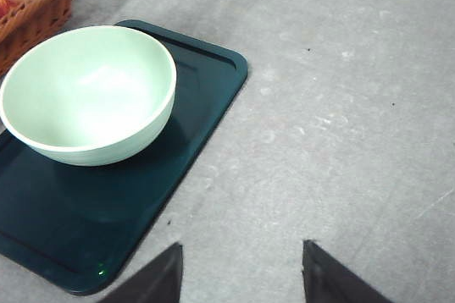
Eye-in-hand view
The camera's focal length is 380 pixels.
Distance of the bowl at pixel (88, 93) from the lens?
About 34.9 centimetres

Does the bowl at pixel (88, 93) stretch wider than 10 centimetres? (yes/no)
Yes

